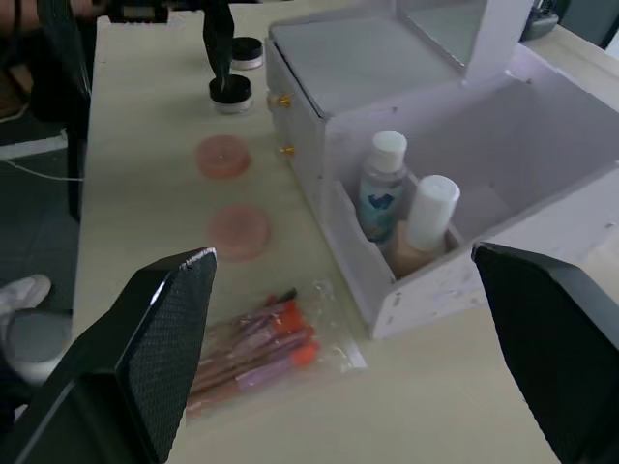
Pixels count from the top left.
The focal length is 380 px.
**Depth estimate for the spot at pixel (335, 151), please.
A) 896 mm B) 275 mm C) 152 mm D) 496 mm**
B

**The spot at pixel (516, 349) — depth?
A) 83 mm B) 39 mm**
A

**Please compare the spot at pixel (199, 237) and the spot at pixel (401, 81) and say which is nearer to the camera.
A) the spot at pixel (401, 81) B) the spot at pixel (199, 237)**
A

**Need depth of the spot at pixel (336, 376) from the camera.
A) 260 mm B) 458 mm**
A

